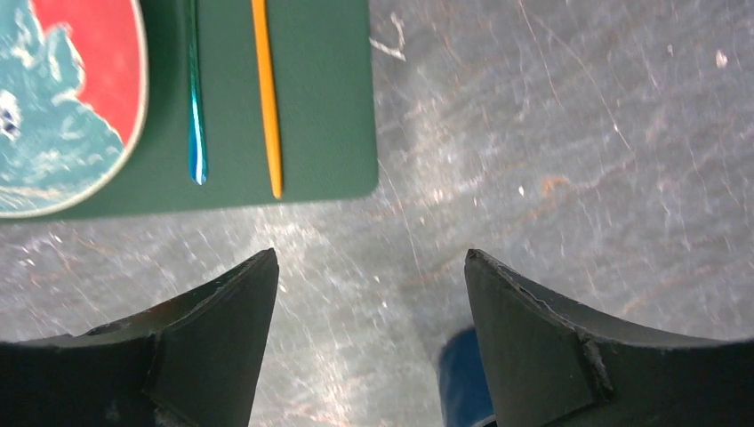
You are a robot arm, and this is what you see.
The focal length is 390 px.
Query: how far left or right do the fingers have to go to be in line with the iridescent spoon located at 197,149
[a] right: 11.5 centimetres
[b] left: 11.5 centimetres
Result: b
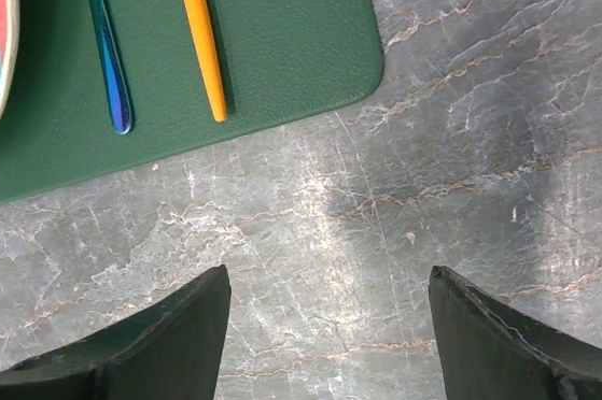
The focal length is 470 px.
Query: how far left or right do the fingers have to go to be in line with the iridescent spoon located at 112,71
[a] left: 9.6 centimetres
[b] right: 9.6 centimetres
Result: a
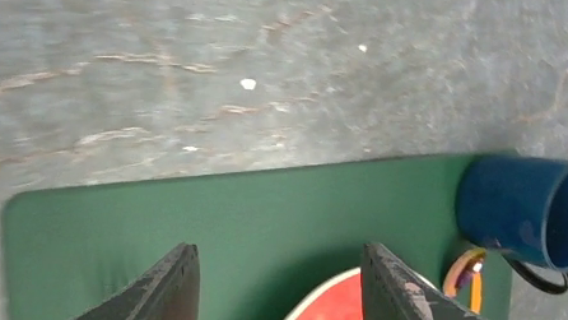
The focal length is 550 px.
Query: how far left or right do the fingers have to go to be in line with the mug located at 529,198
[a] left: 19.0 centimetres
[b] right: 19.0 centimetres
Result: b
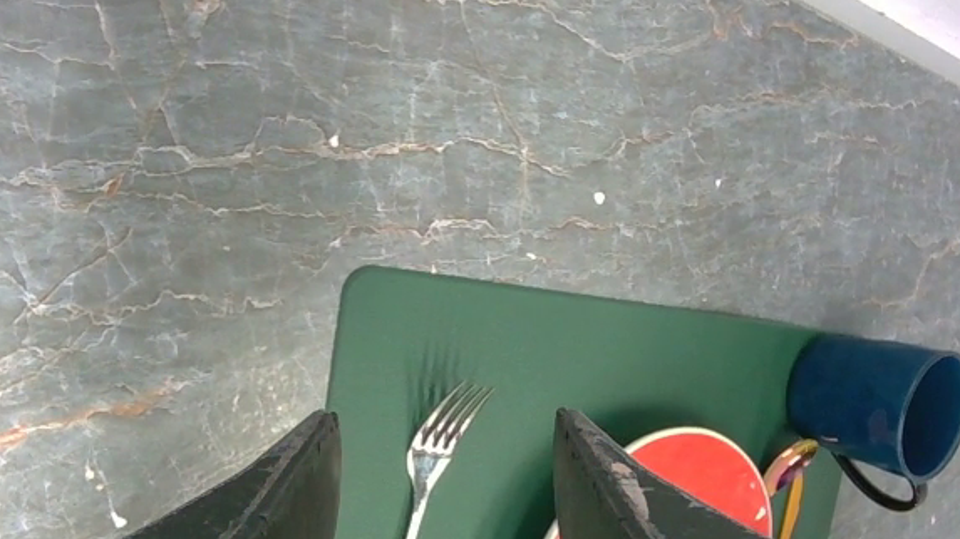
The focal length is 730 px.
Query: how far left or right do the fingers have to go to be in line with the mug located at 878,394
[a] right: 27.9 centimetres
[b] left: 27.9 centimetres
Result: a
